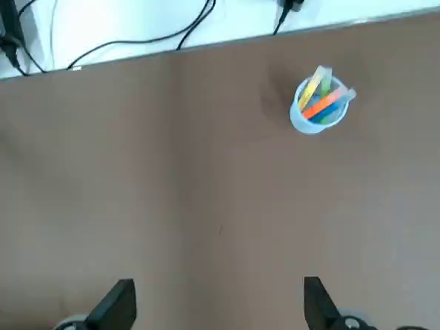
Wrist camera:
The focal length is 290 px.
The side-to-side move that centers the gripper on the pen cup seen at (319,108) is 5.9 inches right.
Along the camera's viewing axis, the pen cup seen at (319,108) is 19.9 inches out.
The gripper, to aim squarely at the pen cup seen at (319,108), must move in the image up.
